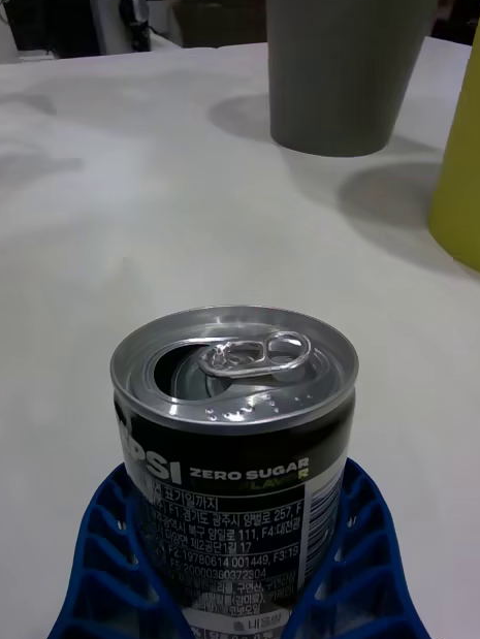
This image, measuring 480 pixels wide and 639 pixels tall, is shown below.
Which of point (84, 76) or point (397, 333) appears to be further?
point (84, 76)

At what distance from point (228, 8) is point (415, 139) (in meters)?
3.822

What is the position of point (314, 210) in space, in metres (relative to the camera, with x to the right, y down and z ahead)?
(0.071, -0.105, 0.390)

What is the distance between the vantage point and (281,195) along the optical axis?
41.1 centimetres

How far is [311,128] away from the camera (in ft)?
1.542

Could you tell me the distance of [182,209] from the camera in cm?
38.9

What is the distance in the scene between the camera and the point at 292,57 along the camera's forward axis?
43.4 cm

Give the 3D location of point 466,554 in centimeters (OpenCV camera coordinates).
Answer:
(9.7, 10.1, 17.2)

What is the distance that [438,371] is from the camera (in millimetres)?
246

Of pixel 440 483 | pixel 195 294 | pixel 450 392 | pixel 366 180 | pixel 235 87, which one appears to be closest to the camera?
pixel 440 483

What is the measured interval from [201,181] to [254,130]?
16.9 centimetres

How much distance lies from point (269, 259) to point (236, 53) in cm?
79.8

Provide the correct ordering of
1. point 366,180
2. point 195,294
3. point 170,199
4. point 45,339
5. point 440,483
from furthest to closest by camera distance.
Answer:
point 366,180 > point 170,199 > point 195,294 > point 45,339 > point 440,483

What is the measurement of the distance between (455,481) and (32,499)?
200 mm

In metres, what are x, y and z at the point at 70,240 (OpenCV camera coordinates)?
(-0.144, -0.068, 0.344)

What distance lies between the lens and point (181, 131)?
54.4 cm

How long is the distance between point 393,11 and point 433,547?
444 millimetres

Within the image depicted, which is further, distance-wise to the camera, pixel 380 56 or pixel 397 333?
pixel 380 56

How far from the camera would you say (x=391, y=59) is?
0.415 meters

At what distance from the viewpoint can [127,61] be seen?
84.0 centimetres

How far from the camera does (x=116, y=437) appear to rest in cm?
20.8

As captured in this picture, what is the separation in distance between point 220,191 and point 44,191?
0.178 m
